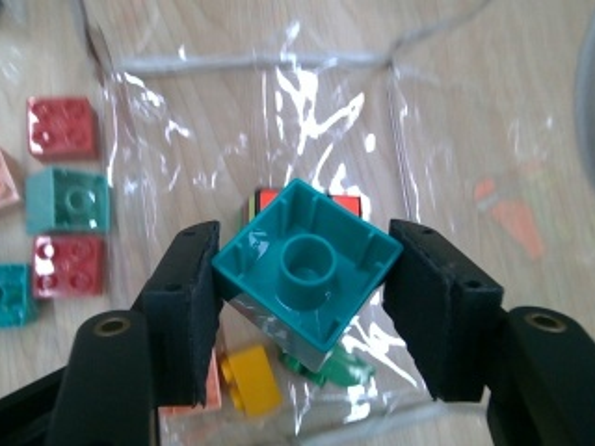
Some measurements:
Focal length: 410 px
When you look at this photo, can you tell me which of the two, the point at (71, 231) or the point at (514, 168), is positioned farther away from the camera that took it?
point at (514, 168)

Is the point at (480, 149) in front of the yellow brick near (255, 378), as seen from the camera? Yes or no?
no

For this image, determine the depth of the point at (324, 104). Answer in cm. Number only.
27.7

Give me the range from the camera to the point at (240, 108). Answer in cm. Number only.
26.0

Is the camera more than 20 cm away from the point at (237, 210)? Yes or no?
yes

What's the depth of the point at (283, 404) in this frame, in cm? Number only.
23.8

